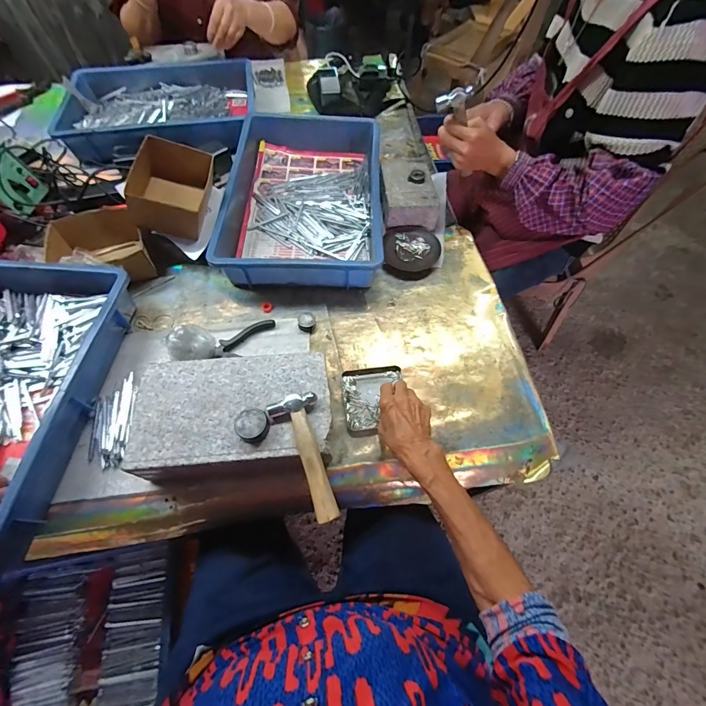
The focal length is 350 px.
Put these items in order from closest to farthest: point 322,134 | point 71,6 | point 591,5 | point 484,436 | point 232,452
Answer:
point 232,452 < point 484,436 < point 591,5 < point 322,134 < point 71,6

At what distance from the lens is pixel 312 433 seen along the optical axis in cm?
42.8

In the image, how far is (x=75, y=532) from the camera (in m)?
0.479

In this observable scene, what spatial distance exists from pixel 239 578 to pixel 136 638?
0.955 ft

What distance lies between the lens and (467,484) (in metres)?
0.491

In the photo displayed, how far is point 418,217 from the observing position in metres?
0.690

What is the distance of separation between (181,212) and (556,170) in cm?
64.0

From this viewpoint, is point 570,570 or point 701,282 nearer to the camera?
point 570,570

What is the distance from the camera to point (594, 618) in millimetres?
843

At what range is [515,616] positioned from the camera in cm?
31.4

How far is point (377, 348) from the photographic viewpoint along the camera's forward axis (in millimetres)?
582

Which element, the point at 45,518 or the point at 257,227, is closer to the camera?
the point at 45,518

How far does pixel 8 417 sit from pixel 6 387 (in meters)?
0.053

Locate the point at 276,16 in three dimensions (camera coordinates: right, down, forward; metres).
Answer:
(-0.216, -0.946, 0.981)

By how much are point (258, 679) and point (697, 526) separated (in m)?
1.241

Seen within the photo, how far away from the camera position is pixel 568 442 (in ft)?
3.501

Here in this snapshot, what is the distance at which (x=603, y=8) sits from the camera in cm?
53.9

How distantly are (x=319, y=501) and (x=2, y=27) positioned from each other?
7.949 feet

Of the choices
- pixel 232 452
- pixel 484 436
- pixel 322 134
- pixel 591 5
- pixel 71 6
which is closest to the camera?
pixel 232 452

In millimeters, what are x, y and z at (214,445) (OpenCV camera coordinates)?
(-169, 113, 425)

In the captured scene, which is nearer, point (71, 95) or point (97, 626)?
point (97, 626)

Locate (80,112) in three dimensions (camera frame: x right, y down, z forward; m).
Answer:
(-0.665, -0.587, 0.851)

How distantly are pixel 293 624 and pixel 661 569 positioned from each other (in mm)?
1049
